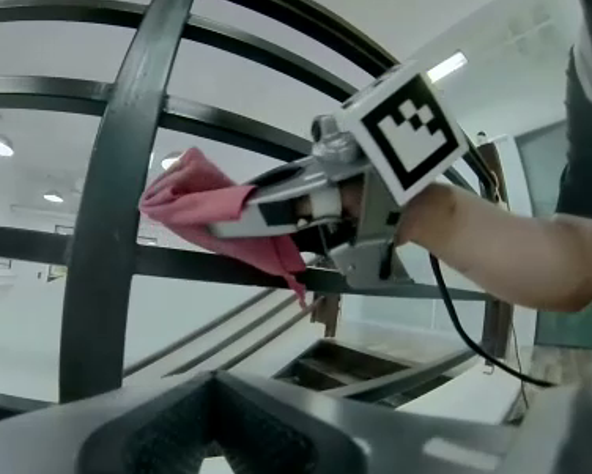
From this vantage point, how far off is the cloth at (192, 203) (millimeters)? around 171 millimeters
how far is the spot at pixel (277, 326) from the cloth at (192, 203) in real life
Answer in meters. around 1.729 meters
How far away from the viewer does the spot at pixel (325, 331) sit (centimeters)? around 198.9 centimeters
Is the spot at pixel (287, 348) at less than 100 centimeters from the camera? no
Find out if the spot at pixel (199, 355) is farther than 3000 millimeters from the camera no
